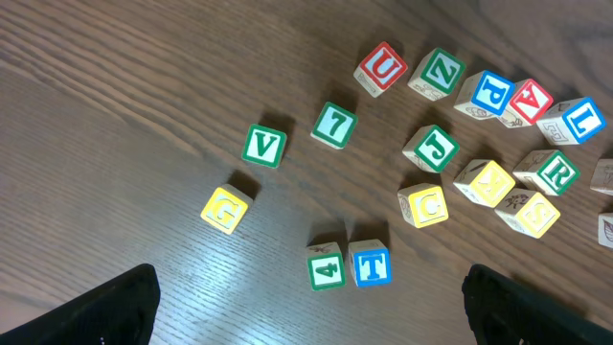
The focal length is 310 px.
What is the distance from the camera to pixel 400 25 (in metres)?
0.284

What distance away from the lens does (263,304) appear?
295 mm

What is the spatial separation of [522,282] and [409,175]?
155mm

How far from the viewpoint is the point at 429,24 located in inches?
11.19

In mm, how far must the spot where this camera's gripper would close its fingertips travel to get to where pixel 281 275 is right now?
210

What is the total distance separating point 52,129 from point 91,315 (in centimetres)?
28.8

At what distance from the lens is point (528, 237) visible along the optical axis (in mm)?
298

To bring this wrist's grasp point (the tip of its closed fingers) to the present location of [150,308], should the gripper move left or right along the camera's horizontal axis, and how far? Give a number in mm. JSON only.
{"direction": "left", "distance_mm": 47}

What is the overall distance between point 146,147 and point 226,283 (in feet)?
0.480

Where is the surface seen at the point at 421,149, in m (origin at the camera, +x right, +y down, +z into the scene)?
(0.095, -0.020, 0.260)

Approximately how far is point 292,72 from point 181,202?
0.157 meters

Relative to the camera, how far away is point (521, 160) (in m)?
0.294

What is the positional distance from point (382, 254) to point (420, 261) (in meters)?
0.057

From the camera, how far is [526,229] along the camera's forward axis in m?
0.269

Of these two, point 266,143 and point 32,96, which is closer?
point 266,143

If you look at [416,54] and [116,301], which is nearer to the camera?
[116,301]

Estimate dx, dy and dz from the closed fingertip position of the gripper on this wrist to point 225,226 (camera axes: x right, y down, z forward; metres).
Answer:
(-0.068, 0.011, 0.163)

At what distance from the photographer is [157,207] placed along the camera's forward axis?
0.286 m

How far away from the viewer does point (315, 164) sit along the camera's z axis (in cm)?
28.8

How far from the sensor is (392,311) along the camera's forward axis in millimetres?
299

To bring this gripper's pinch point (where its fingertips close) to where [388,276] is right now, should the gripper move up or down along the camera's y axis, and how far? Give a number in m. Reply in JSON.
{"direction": "down", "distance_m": 0.055}

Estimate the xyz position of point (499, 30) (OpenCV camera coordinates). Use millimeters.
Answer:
(178, -133, 287)

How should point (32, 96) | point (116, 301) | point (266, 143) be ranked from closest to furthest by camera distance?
point (116, 301), point (266, 143), point (32, 96)

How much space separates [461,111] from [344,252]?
0.171 m

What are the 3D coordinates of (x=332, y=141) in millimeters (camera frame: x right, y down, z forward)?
(20, -26, 257)

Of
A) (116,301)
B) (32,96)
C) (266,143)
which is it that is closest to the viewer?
(116,301)

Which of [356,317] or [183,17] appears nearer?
[183,17]
